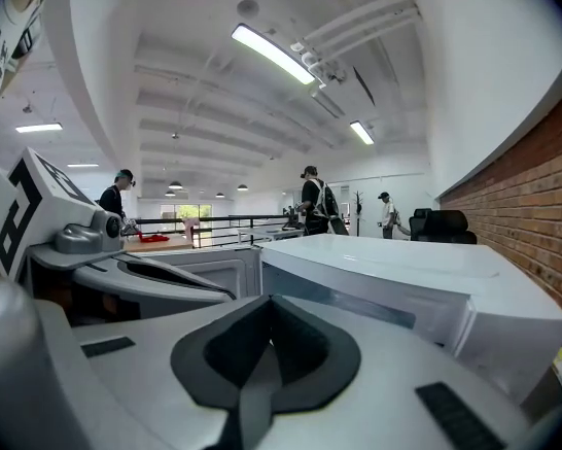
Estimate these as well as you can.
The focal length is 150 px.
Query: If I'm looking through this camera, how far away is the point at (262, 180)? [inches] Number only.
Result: 220.3
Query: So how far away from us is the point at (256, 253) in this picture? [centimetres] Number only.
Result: 33.4
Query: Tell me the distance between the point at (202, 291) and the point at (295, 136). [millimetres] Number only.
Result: 5138
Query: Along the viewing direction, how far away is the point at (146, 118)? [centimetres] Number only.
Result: 246.7
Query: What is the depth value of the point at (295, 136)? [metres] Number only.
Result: 4.384
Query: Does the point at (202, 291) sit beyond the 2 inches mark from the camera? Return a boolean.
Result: True
